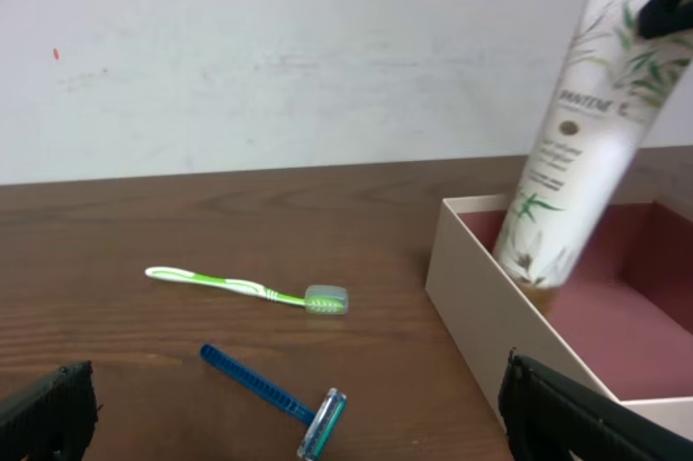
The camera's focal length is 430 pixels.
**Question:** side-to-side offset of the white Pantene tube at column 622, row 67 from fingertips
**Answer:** right: 17.6 centimeters

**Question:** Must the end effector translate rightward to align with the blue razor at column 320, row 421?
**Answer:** yes

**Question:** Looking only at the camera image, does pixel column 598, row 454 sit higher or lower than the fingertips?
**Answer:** lower

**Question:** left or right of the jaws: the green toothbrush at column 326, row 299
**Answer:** right

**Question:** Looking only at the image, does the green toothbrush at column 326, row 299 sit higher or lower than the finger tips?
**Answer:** higher

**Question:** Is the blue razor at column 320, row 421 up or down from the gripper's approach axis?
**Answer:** down

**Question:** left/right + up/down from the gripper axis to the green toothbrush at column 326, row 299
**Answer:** right: 3.1 centimeters, down: 13.6 centimeters

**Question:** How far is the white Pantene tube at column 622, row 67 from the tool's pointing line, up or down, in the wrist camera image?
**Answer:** up: 5.2 centimeters

